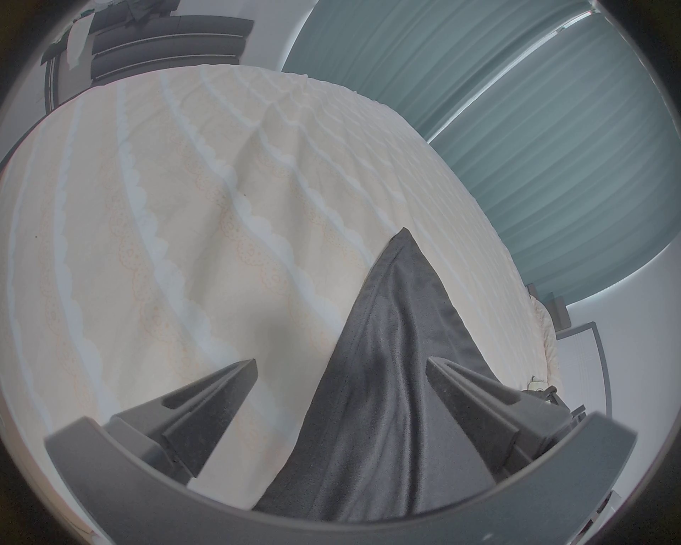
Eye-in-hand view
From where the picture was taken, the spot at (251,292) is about 11.3 cm away.
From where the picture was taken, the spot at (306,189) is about 17.9 cm away.
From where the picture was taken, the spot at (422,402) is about 13.7 cm away.
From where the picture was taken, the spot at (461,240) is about 38.0 cm away.
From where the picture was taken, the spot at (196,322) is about 8.9 cm away.
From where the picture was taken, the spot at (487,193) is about 100.6 cm away.
